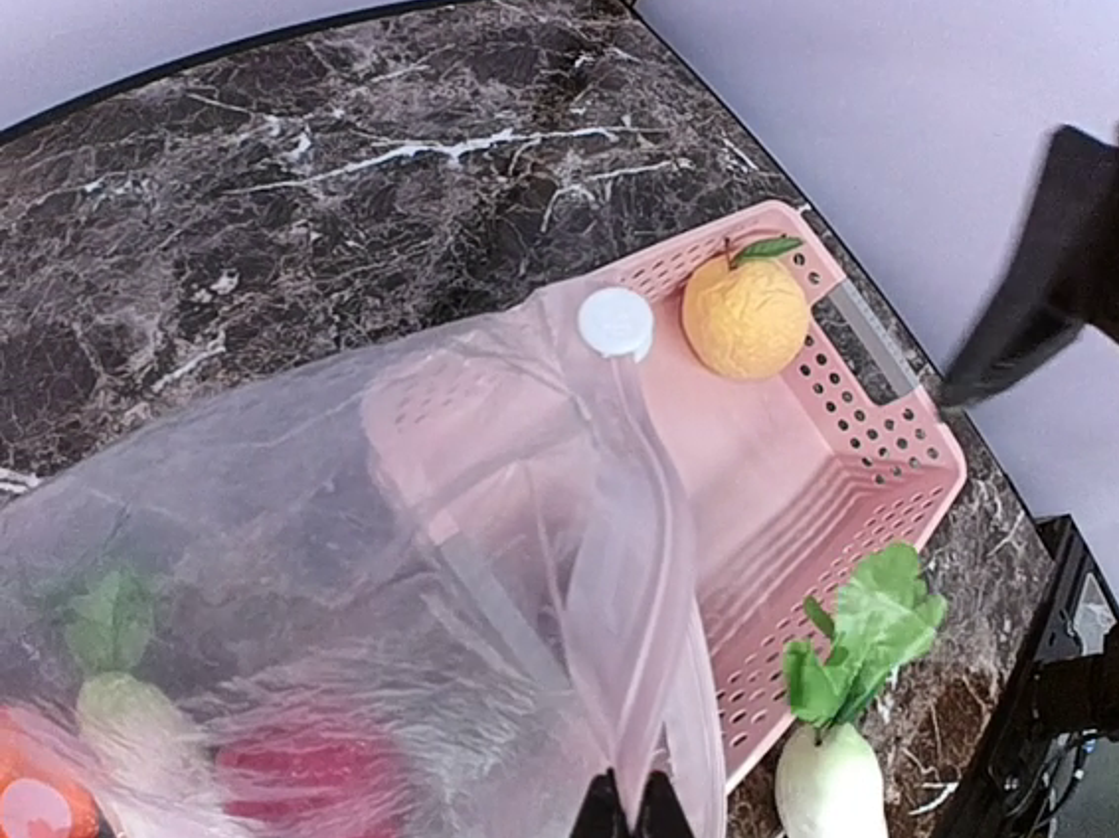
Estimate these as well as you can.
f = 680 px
To push the yellow fruit @ (x=744, y=317) off the nearer of the photo's left and right edges, which side of it do I poke, left or right?
(A) right
(B) left
Answer: B
Is less or more of the basket @ (x=805, y=475) found on the photo's right half than on its left half?
(A) more
(B) less
Answer: A
